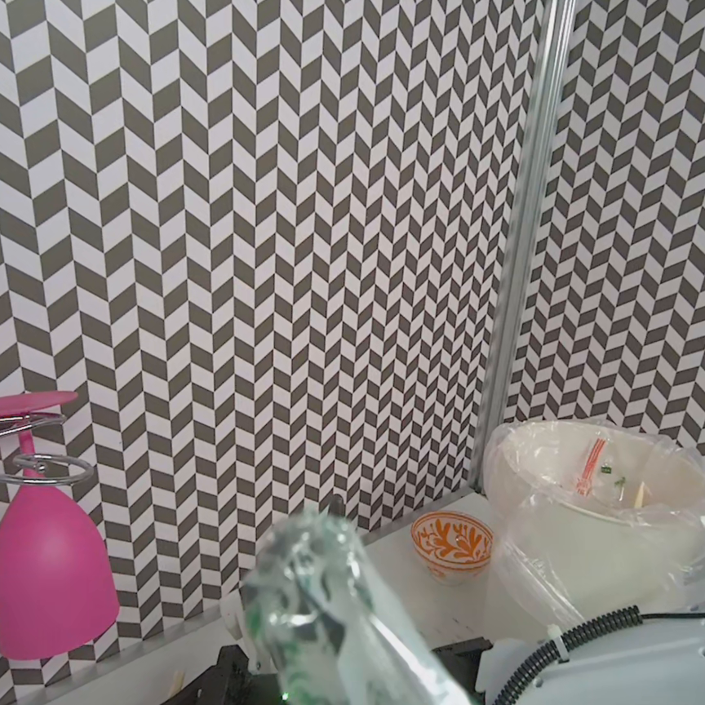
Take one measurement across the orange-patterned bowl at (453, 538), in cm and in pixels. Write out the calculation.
Physical span ≈ 9.7 cm
Opposite edges: (438, 510), (471, 577)
Apparent span = √((471 - 438)² + (577 - 510)²) = 75 px
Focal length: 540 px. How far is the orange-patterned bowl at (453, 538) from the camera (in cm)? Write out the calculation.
Distance from the camera = focal length · physical span / apparent span = 540 · 9.7 / 75 = 69.8 cm
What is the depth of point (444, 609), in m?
0.65
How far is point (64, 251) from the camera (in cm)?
43.9
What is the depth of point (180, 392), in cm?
54.3
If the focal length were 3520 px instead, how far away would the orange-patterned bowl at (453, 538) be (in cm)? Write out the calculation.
Distance from the camera = focal length · physical span / apparent span = 3520 · 9.7 / 75 = 455.3 cm
